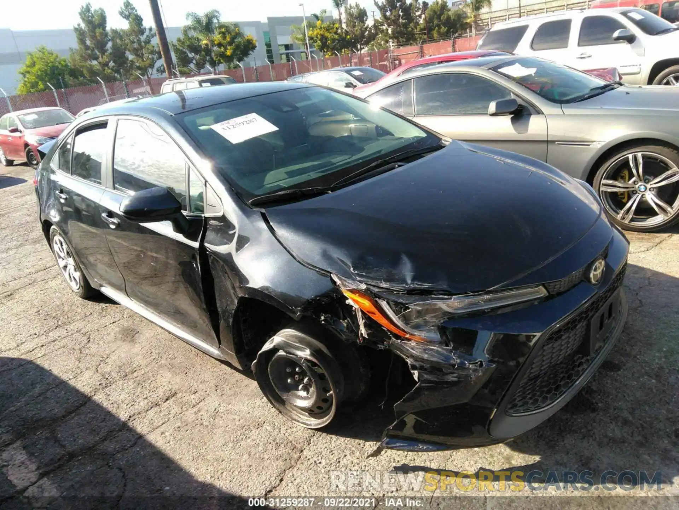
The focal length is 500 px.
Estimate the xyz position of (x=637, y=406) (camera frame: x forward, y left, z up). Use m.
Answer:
(2.39, -1.42, -0.72)

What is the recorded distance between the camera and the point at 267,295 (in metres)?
2.30

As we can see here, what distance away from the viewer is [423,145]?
324cm

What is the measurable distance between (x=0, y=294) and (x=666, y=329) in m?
5.81

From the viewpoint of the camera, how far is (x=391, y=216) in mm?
2334

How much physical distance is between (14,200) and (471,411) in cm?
1024

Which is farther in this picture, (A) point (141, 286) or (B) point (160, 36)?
(B) point (160, 36)

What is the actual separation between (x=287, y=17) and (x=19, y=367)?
7002cm

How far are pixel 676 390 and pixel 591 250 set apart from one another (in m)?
0.90

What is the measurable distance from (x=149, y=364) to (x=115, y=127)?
1.63m

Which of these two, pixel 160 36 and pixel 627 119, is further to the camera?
pixel 160 36

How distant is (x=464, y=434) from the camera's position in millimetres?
1982

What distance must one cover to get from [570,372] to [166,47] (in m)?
25.4

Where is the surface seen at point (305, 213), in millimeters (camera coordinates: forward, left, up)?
(2428, 163, 201)

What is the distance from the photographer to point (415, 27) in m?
46.1

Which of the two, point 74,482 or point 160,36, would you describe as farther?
point 160,36

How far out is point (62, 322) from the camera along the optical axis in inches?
171

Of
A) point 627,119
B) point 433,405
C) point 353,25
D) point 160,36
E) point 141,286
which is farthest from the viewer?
point 353,25

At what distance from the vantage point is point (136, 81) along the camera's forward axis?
26891 millimetres

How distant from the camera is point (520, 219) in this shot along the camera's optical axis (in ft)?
7.49

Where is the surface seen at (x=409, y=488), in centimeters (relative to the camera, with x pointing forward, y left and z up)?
(220, -31, -102)

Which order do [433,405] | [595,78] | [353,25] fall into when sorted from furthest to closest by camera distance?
[353,25]
[595,78]
[433,405]

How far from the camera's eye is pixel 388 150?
3.09 m
